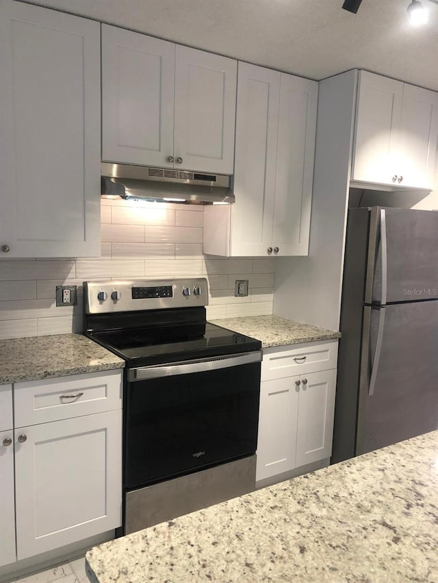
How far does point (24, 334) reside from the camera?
2342mm

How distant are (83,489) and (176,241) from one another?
1431 mm

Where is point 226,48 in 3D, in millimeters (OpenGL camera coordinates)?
(36, 1224, -2352)

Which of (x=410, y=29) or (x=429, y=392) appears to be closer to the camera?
(x=410, y=29)

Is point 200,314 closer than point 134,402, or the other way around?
point 134,402

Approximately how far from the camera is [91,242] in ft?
7.18

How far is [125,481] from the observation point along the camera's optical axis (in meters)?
2.09

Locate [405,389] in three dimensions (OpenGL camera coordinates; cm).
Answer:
(111, -58, -277)

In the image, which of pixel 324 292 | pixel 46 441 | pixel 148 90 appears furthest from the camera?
pixel 324 292

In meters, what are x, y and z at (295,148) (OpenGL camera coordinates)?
(0.46, 0.85, -2.79)

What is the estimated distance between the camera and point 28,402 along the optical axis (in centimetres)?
183

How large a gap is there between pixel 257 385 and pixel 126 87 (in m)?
1.61

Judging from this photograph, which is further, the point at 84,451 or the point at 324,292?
the point at 324,292

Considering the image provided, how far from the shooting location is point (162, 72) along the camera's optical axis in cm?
227

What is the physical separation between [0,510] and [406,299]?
88.4 inches

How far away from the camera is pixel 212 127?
8.09 ft

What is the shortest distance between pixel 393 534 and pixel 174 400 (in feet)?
4.54

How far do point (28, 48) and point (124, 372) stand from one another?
4.66 ft

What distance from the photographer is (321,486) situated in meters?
1.04

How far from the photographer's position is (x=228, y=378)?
233 centimetres

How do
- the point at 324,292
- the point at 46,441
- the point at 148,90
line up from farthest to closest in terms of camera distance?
1. the point at 324,292
2. the point at 148,90
3. the point at 46,441

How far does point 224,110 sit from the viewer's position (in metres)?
2.49

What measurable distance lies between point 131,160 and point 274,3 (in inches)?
36.1
